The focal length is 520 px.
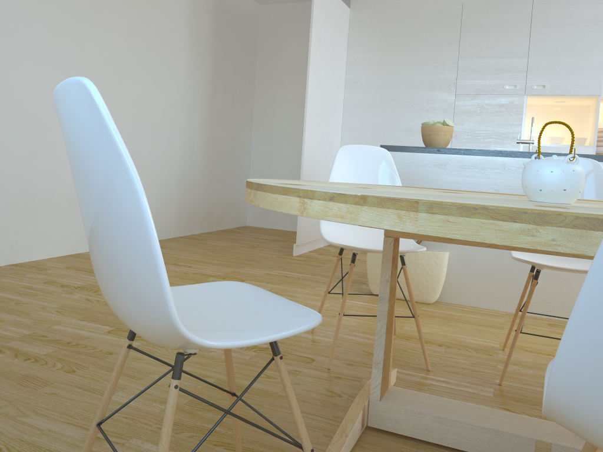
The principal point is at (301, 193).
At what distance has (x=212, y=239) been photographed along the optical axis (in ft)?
17.0

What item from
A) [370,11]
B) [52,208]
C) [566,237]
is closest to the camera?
[566,237]

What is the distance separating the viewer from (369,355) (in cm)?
220

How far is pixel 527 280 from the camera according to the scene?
2252 mm

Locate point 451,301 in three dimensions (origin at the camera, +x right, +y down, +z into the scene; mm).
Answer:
(921, 667, 3204)

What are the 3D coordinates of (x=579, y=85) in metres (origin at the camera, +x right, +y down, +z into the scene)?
(2.40, -0.93, 4.50)

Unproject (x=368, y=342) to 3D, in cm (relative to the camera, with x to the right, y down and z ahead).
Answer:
(30, 68, 237)

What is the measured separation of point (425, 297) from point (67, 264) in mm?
2402

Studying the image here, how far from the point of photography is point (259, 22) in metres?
6.35

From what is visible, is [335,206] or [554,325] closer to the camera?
[335,206]

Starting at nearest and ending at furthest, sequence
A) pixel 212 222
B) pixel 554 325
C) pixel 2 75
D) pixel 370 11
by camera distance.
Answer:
pixel 554 325 → pixel 2 75 → pixel 370 11 → pixel 212 222

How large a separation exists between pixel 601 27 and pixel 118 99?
410 cm

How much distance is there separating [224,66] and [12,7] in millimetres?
2580

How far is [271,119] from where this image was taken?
6317mm

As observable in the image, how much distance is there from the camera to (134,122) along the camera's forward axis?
446 cm

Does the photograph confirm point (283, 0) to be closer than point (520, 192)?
No

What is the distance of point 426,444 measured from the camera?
1505 mm

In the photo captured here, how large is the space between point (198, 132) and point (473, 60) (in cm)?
277

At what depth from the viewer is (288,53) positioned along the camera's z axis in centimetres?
621

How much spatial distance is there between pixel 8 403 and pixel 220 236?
3.83 meters

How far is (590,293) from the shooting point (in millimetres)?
566

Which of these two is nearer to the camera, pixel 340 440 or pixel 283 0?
pixel 340 440

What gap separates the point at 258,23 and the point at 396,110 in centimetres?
227
